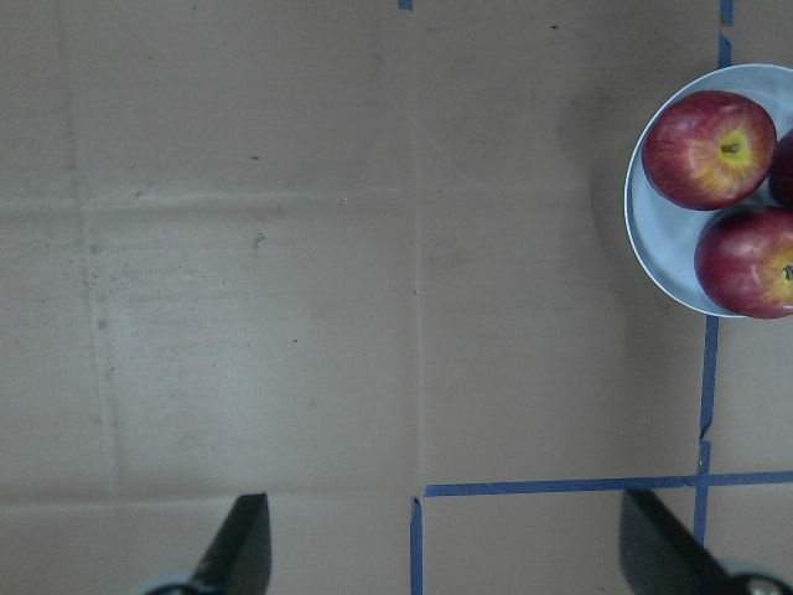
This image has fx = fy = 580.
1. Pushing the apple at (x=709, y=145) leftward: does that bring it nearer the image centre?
yes
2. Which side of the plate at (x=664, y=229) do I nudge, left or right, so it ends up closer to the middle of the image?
right
